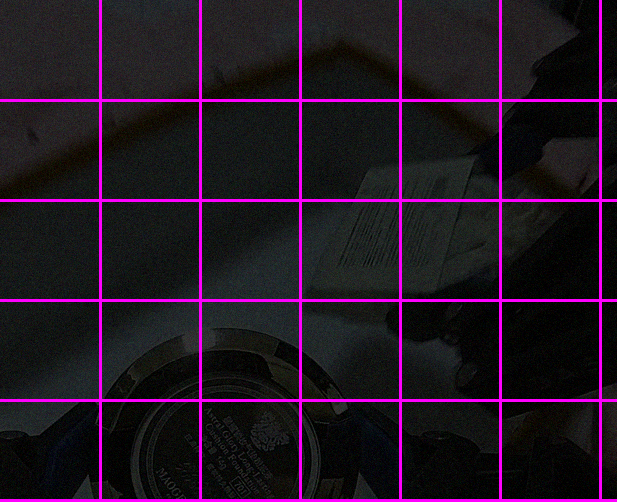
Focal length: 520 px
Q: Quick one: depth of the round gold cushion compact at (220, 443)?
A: 127 mm.
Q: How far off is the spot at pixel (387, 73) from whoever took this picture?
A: Roughly 291 mm.
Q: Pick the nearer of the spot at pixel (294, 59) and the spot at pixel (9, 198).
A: The spot at pixel (9, 198) is closest.
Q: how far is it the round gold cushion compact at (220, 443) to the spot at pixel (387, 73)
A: 235 mm
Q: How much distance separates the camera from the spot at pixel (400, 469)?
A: Its depth is about 102 mm.
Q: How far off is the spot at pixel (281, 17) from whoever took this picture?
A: The camera is 650 mm from the spot at pixel (281, 17).
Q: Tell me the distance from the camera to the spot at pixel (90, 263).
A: I'd estimate 268 mm.
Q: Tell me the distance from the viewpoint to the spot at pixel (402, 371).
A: That's 285 mm.
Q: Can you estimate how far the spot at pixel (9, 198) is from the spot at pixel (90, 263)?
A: Best guess: 73 mm.
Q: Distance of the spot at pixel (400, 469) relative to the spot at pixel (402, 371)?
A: Roughly 186 mm.
